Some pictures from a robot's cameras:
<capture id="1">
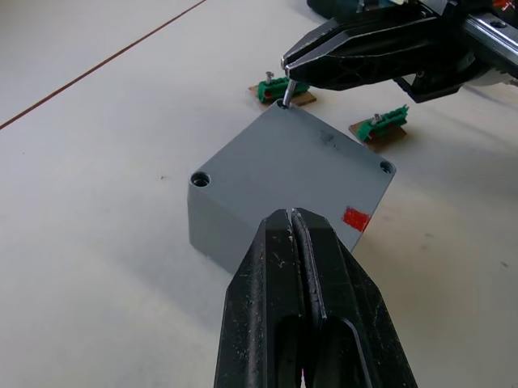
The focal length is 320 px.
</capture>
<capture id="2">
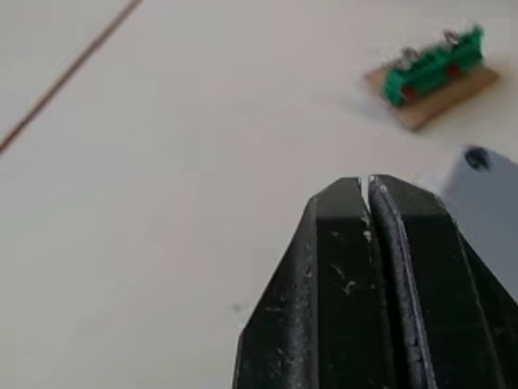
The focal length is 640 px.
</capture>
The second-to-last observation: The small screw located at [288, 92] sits sixteen centimetres from the camera.
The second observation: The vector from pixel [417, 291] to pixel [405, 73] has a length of eighteen centimetres.
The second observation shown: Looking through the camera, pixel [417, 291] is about seven centimetres away.
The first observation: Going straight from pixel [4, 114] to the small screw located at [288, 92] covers eighteen centimetres.
